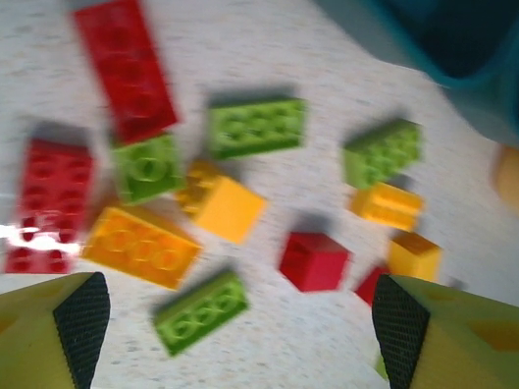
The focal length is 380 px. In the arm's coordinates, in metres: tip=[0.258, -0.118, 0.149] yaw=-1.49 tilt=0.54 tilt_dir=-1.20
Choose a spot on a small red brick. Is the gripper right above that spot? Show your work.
Small red brick: pixel (314, 259)
Spot straight below the gripper: (124, 156)
Gap right in the picture ≈ 0.117 m
Gap up in the picture ≈ -0.091 m
Picture right, in the arm's axes = (cos(yaw), sin(yaw)) = (cos(-1.49), sin(-1.49)) = (0.081, -0.997)
Picture up, in the arm's axes = (-sin(yaw), cos(yaw)) = (0.997, 0.081)
Move = gap right * picture right + gap up * picture up = 0.117 * (0.081, -0.997) + (-0.091) * (0.997, 0.081) = (-0.081, -0.124) m
Goal = tip + move = (0.258, -0.118) + (-0.081, -0.124) = (0.177, -0.242) m
Length of the move = sqrt((-0.081)^2 + (-0.124)^2) = 0.148 m
Lined up (within 0.02 m)? 0.148 >= 0.02, so no
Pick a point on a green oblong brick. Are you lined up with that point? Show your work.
Green oblong brick: pixel (201, 311)
Spot straight below the gripper: (124, 156)
Gap right in the picture ≈ 0.042 m
Gap up in the picture ≈ -0.119 m
Picture right, in the arm's axes = (cos(yaw), sin(yaw)) = (cos(-1.49), sin(-1.49)) = (0.081, -0.997)
Picture up, in the arm's axes = (-sin(yaw), cos(yaw)) = (0.997, 0.081)
Move = gap right * picture right + gap up * picture up = 0.042 * (0.081, -0.997) + (-0.119) * (0.997, 0.081) = (-0.115, -0.052) m
Goal = tip + move = (0.258, -0.118) + (-0.115, -0.052) = (0.143, -0.170) m
Length of the move = sqrt((-0.115)^2 + (-0.052)^2) = 0.126 m
Lined up (within 0.02 m)? 0.126 >= 0.02, so no
